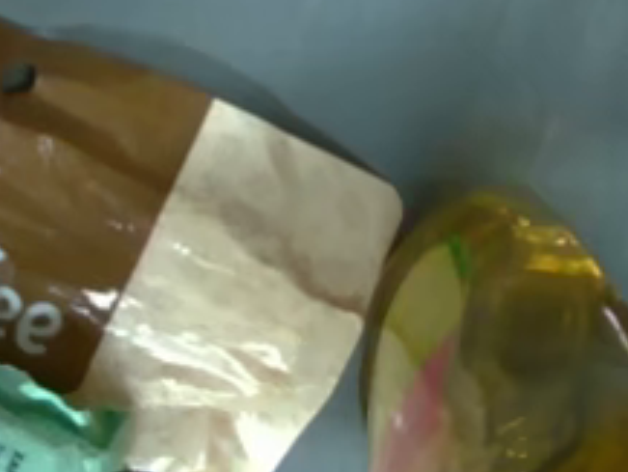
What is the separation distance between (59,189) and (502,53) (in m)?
0.089

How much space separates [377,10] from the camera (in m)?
0.188

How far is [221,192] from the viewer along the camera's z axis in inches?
7.20

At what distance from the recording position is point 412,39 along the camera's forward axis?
18.9 cm

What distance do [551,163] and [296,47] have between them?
5.7cm

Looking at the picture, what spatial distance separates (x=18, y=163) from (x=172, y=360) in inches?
1.79

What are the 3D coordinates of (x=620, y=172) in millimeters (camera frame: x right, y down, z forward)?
(65, -13, 191)

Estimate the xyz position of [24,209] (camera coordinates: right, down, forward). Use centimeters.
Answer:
(-5.1, -0.5, 18.0)

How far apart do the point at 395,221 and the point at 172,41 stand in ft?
0.186

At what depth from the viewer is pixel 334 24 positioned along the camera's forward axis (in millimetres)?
189

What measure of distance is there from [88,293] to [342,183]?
51mm

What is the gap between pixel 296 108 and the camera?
193mm

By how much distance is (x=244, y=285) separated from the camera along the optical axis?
7.27 inches

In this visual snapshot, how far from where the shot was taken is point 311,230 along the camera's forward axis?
7.30 inches

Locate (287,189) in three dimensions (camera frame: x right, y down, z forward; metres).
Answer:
(-0.004, -0.009, 0.185)

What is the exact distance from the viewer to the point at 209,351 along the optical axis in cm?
18.6

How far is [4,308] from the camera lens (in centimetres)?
18.0

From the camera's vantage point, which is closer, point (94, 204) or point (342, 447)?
point (94, 204)
